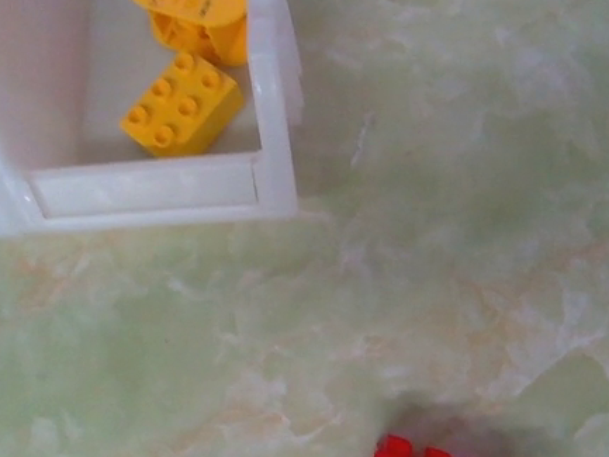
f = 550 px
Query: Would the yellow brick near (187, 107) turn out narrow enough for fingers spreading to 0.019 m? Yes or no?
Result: no
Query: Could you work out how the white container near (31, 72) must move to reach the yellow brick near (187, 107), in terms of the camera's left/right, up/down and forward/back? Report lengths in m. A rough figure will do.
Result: 0.06 right / 0.01 down / 0.01 forward
